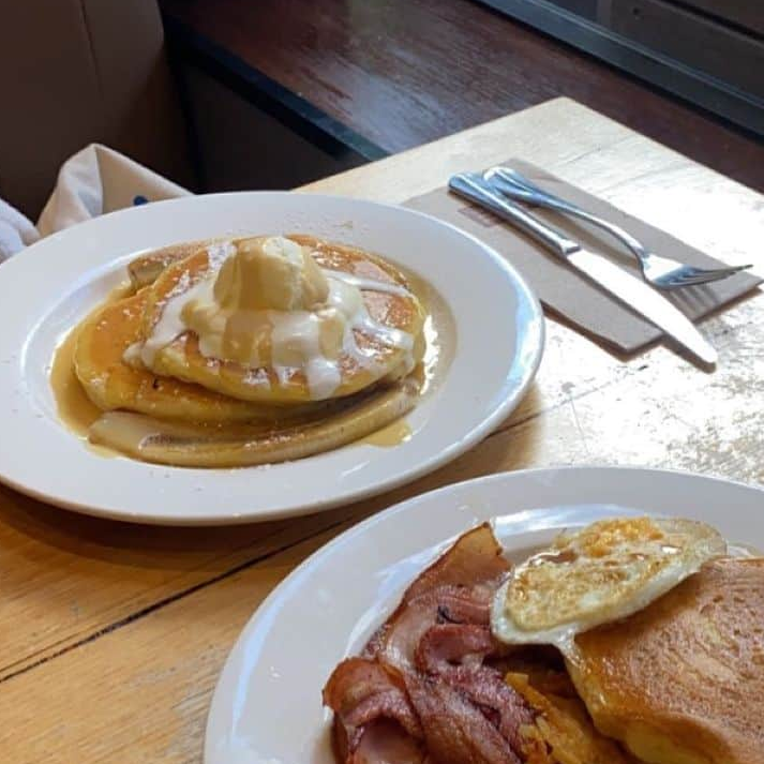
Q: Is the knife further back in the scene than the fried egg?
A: Yes.
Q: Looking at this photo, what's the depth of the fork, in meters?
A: 0.948 m.
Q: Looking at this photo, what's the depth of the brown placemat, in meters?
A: 0.939 m.
